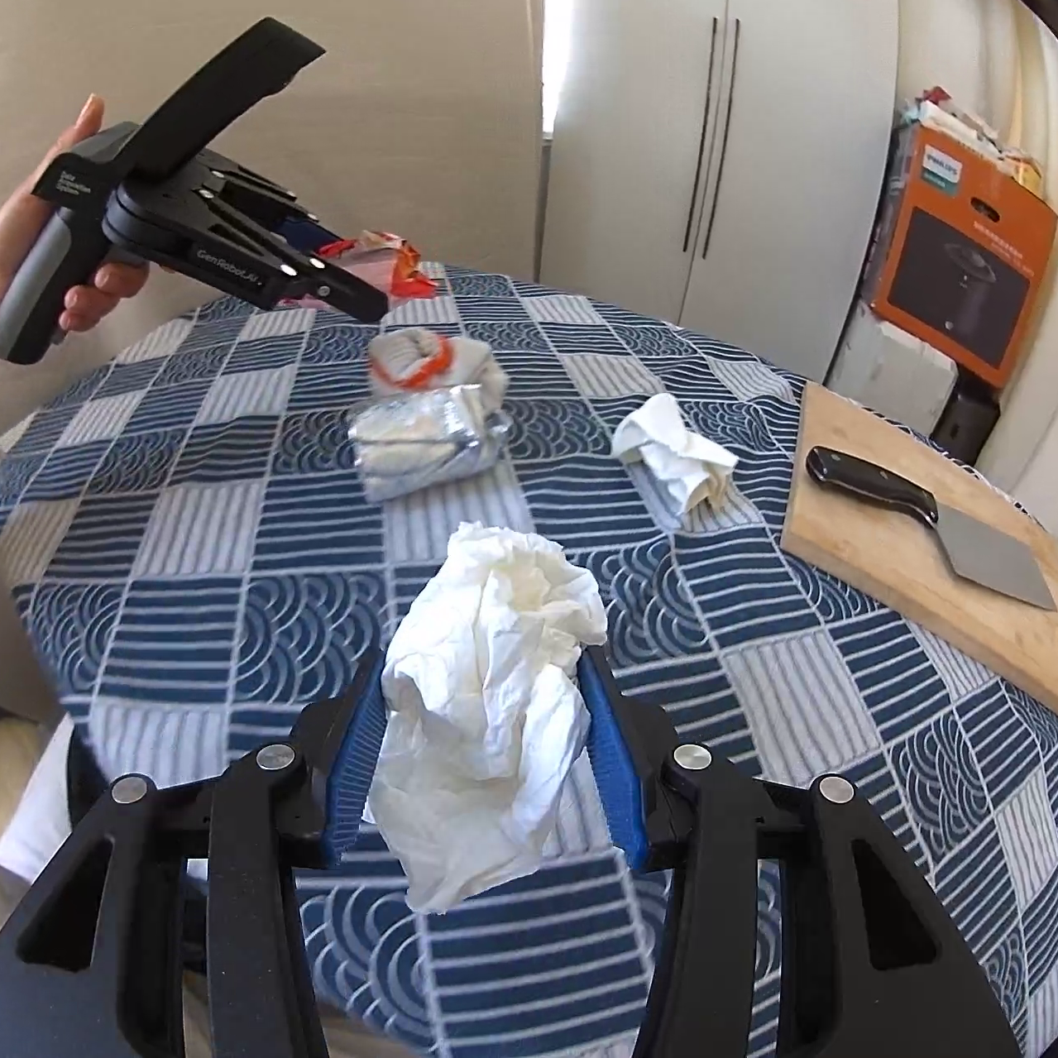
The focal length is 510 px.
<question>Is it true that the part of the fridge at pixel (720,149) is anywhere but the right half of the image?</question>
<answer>no</answer>
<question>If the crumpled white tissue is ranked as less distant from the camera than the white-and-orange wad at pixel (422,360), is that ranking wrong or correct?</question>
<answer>correct</answer>
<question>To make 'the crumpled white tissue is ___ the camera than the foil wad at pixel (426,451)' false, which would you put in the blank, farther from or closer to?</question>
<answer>farther from</answer>
